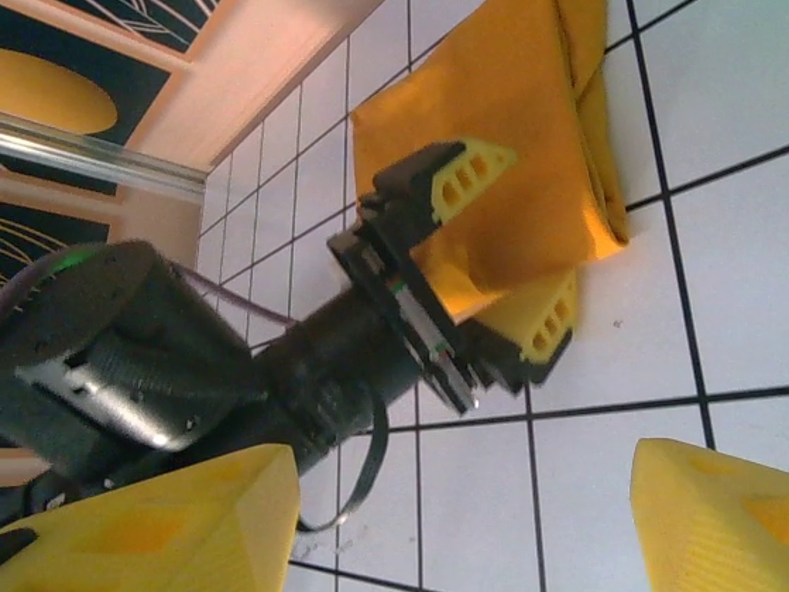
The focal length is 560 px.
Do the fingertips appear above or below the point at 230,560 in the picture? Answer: In the picture, the fingertips are above the point at 230,560.
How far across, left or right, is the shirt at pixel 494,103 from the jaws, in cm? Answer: I'd say 2.5 cm to the right.
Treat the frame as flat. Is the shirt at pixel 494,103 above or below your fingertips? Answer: In the frame, the shirt at pixel 494,103 is above the fingertips.
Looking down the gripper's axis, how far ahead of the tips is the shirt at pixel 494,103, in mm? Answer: Around 296 mm forward.
